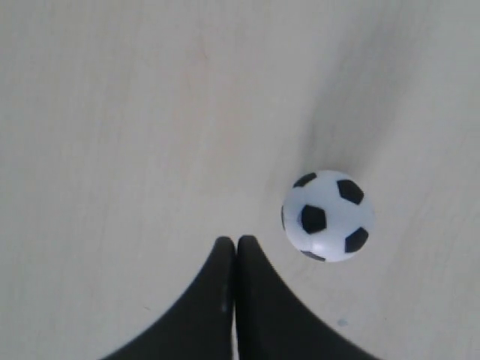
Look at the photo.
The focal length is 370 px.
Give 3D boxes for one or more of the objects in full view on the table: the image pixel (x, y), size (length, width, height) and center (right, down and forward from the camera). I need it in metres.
- black and white ball: [326, 216], [0.030, 0.028, 0.036], [0.031, 0.010, 0.144] m

